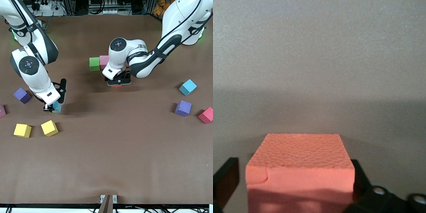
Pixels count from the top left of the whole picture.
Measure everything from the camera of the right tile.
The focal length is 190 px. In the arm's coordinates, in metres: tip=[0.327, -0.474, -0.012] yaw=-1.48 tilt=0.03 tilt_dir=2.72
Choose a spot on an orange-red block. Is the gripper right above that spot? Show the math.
Orange-red block: pixel (300, 167)
Spot straight below the gripper: (293, 169)
Gap right in the image ~ 0.010 m
Gap up in the image ~ 0.032 m
Image right, in the arm's axes = (cos(yaw), sin(yaw)) = (cos(-1.48), sin(-1.48)) = (0.091, -0.996)
Image up, in the arm's axes = (-sin(yaw), cos(yaw)) = (0.996, 0.091)
Move = gap right * image right + gap up * image up = 0.010 * (0.091, -0.996) + 0.032 * (0.996, 0.091) = (0.033, -0.007) m
Goal = tip + move = (0.327, -0.474) + (0.033, -0.007) = (0.360, -0.481) m
Distance to move = sqrt(0.033**2 + (-0.007)**2) = 0.034 m
Lined up (within 0.02 m)? 0.034 >= 0.02, so no
